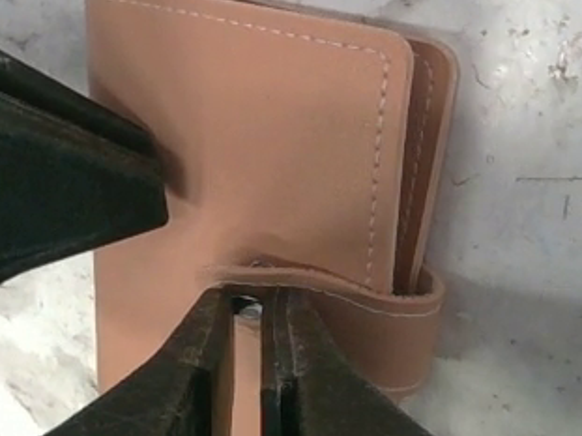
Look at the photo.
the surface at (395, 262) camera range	15cm.
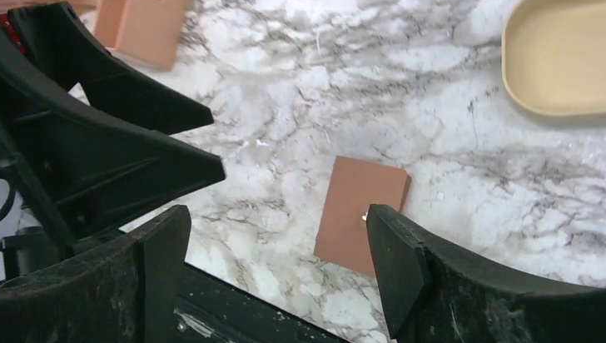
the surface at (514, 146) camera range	31cm.
